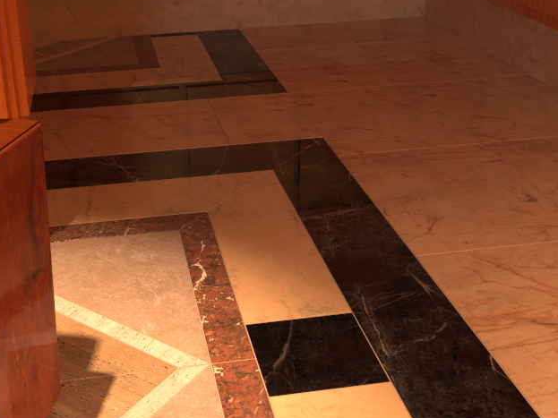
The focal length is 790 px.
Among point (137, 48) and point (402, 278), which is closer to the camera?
point (402, 278)

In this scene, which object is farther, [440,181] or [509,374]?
[440,181]

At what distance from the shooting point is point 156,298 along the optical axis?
1.85 m

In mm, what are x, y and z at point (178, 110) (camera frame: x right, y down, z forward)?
(-383, -376, 3003)

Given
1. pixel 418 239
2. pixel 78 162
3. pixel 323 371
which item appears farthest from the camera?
pixel 78 162

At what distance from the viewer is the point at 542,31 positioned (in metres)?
3.27

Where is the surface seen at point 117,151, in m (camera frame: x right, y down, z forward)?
(-0.54, -0.19, 2.64)

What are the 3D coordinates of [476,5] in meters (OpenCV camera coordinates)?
(0.93, -0.96, 3.77)

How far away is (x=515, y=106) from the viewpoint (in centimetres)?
305

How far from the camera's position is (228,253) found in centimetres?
204

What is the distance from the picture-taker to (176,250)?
2.05 m

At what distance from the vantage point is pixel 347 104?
3067 mm

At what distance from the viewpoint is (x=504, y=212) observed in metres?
2.26

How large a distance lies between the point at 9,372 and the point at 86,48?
282 cm

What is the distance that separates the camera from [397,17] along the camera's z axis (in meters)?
4.33

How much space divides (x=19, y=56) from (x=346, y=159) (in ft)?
3.78

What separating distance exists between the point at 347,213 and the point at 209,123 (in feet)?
2.75

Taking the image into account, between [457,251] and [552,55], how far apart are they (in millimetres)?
1498

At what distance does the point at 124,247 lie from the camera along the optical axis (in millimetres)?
2064

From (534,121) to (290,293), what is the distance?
1.44 metres

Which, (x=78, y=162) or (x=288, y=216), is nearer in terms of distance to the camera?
(x=288, y=216)

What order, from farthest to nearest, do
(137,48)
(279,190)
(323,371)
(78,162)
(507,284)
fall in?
1. (137,48)
2. (78,162)
3. (279,190)
4. (507,284)
5. (323,371)

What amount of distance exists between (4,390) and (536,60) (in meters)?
2.73
